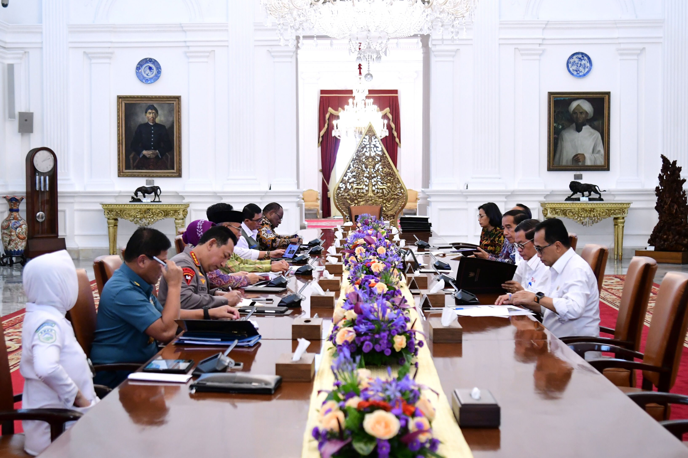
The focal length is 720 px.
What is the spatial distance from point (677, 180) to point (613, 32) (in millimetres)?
2544

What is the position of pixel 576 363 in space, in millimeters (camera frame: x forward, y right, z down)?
(2586, 825, 479)

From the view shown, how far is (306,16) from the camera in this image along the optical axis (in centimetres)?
718

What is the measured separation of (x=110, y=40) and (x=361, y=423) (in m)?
11.0

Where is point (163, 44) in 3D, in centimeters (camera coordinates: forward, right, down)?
(1126, -284, -290)

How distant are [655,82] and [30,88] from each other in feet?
32.0

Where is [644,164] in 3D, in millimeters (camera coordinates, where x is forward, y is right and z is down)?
(11328, 4658, -998)

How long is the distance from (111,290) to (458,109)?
8.94 metres

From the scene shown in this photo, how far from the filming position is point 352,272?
389 centimetres

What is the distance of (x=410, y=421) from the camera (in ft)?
4.65

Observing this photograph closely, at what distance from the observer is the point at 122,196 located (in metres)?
11.2

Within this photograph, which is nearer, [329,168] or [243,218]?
[243,218]

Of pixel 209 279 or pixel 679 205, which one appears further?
pixel 679 205

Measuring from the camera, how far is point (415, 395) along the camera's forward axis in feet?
4.92

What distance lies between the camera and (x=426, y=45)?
11.6 m

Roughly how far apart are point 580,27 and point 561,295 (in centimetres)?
853

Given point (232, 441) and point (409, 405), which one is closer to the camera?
point (409, 405)

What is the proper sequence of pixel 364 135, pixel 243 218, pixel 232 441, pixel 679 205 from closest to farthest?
pixel 232 441 < pixel 243 218 < pixel 364 135 < pixel 679 205

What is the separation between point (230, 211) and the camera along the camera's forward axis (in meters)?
5.77

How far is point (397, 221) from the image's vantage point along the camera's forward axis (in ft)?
28.0

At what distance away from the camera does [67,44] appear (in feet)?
36.6

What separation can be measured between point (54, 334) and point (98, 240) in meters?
9.36

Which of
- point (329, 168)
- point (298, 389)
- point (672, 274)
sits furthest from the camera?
point (329, 168)
